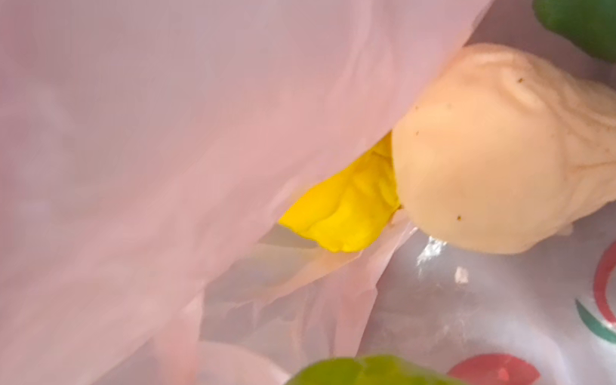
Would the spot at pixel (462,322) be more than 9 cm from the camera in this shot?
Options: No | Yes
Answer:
Yes
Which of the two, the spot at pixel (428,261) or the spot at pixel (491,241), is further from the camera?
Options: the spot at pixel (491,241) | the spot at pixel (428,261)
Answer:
the spot at pixel (428,261)
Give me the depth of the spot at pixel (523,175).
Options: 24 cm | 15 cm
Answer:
15 cm
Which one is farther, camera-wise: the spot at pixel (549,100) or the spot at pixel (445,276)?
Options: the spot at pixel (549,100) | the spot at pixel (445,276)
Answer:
the spot at pixel (445,276)
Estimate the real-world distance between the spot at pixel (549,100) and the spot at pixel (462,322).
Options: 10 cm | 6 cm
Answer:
10 cm
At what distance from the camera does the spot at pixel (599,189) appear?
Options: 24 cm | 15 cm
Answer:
15 cm
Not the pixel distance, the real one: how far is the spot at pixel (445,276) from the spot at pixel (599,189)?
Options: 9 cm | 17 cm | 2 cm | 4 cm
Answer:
9 cm
